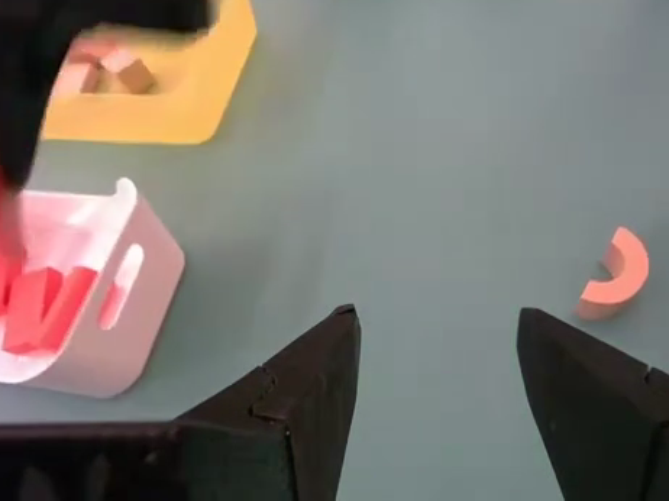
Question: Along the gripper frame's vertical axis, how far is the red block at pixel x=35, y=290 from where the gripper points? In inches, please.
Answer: 3.9 in down

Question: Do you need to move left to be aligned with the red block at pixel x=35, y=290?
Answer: Yes

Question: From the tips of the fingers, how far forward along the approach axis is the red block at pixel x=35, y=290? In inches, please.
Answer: 8.8 in

